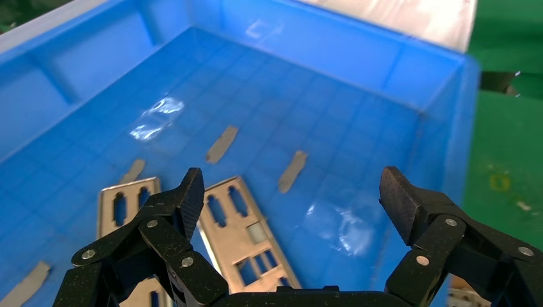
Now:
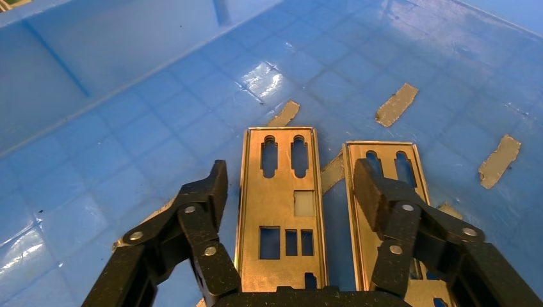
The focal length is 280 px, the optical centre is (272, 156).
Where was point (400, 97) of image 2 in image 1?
[225, 138]
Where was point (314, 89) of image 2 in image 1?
[157, 144]
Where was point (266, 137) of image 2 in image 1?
[117, 194]
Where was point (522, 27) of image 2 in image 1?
[313, 65]
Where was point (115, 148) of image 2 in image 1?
out of view
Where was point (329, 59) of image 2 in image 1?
[169, 116]
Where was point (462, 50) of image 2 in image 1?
[272, 90]
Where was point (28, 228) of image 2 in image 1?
out of view
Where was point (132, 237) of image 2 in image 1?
on the gripper
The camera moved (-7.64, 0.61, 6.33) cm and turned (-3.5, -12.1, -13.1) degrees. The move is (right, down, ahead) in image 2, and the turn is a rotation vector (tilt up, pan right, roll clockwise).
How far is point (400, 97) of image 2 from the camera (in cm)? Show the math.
In image 1: (225, 138)
Lens distortion: small
Corrected for the turn = (225, 138) rotated by (3.5, 12.1, 13.1) degrees = (291, 118)
Disparity in x = 291 - 400 = -109 px
Pixels from centre = 291 - 272 = 19 px
Depth = (focal length * move right - pixels from centre * move ahead) / disparity = (280 * (-7.64) - 19 * 6.33) / (-109) = (-2139.2 - 120.27) / (-109) = -2259.47 / (-109) = 20.7 cm
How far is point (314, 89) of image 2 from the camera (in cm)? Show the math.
In image 1: (157, 144)
Lens distortion: small
Corrected for the turn = (157, 144) rotated by (3.5, 12.1, 13.1) degrees = (228, 110)
Disparity in x = 228 - 314 = -86 px
Pixels from centre = 228 - 272 = -44 px
Depth = (focal length * move right - pixels from centre * move ahead) / disparity = (280 * (-7.64) - (-44) * 6.33) / (-86) = (-2139.2 - (-278.52)) / (-86) = -1860.68 / (-86) = 21.6 cm
